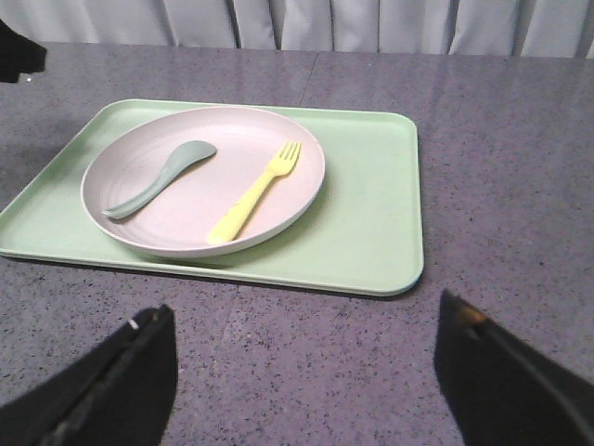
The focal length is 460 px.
(1) What's the range from the camera to the surface at 394,260?
Solution: 372 mm
(2) What distance is the surface at 85,178 from the camera at?
Solution: 421 mm
(3) what is distance of the surface at 427,384 to the camera
Solution: 296 mm
(4) Tell me the distance from the camera to the surface at 172,142.
Solution: 499 mm
(5) Estimate the distance between the camera and the surface at 517,281.
Solution: 356 mm
(6) Please determine how far apart the surface at 564,378 and the surface at 427,384 are.
Solution: 238 mm
(7) How far from the camera would you say the surface at 548,368 is?
Solution: 80 mm
